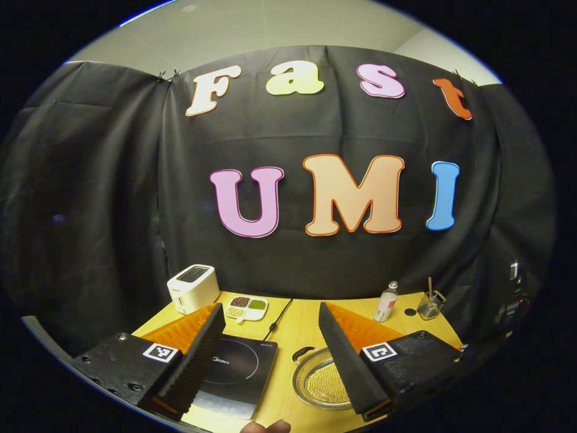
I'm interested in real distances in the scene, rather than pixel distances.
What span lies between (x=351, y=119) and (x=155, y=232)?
3.333 feet

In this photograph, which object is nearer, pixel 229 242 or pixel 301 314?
pixel 301 314

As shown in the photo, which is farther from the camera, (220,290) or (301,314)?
(220,290)

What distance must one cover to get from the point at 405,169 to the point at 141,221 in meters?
1.122

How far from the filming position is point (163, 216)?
2.550 ft

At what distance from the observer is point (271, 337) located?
509 millimetres

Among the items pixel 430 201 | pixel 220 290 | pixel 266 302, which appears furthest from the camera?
pixel 220 290

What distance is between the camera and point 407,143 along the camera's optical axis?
1.807 feet

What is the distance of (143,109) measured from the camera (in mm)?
641

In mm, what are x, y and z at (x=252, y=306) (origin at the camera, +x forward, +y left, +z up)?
(663, 132, -398)

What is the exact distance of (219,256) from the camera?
0.754m

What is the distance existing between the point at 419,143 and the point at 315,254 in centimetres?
62.4

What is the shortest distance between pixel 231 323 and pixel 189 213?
541 mm

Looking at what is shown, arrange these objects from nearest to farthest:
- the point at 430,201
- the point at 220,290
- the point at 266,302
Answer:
the point at 430,201 < the point at 266,302 < the point at 220,290

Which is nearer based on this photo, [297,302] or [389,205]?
[389,205]

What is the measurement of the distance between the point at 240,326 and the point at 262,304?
0.471ft

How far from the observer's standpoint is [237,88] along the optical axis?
2.172ft

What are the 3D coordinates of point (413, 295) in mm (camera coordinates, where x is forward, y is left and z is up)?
(649, -567, -387)

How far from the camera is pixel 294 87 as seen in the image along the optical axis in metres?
0.611

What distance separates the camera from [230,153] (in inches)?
26.79

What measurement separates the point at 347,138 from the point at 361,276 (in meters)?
0.584

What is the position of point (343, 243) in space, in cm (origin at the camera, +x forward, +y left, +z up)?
(66.3, -19.9, -11.0)

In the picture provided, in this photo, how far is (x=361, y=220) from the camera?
63.3 centimetres
